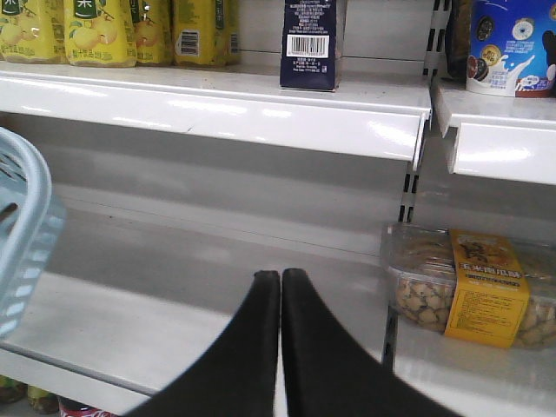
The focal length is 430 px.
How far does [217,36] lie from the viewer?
1.779 feet

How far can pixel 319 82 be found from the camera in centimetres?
32.8

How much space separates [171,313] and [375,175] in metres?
0.35

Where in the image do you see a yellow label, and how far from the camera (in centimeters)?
(466, 286), 48.1 centimeters

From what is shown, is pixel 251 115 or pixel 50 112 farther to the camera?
pixel 50 112

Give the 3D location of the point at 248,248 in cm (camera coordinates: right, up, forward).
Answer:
(-5.2, -9.4, 73.1)

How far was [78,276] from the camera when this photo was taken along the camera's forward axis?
0.63m

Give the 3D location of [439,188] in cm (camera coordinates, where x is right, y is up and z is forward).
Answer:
(22.9, 0.8, 62.0)

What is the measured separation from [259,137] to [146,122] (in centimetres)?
9.0

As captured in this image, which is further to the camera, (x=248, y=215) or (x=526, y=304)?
(x=248, y=215)

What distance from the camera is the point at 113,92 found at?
0.33 meters

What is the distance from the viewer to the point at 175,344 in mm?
501

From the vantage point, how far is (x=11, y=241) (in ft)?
1.02

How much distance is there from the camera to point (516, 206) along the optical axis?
59.4 cm

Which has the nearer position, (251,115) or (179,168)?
(251,115)

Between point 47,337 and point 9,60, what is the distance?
312 mm

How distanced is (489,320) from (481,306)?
2.2 centimetres

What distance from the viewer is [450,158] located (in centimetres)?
24.9
